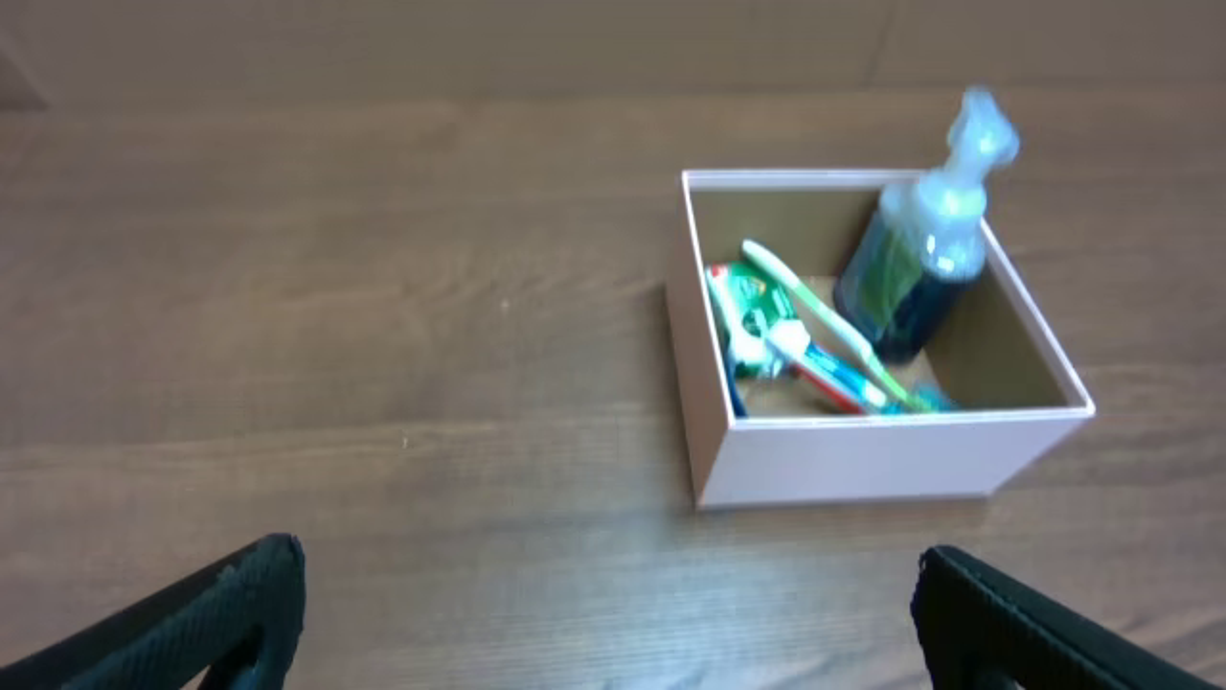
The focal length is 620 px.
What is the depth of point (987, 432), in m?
0.310
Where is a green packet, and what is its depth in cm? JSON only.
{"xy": [751, 305], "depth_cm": 43.1}
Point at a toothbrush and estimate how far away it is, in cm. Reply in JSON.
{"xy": [763, 259], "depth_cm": 44.4}
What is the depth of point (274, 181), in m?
0.536
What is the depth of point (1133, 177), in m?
0.587
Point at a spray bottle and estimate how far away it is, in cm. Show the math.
Position in the image: (916, 259)
Endpoints: (857, 328), (1013, 126)
Span in pixels = sqrt((1013 - 857)**2 + (328 - 126)**2) = 255 px
Real span ~ 15.6 cm
Distance = focal length * real span / span in pixels = 620 * 15.6 / 255 = 37.9 cm
